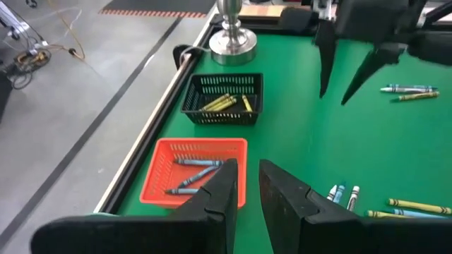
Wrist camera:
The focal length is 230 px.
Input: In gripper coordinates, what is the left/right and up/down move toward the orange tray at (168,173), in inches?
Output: left by 4.6 / down by 6.1
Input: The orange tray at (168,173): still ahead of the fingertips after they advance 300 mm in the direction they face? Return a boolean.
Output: False
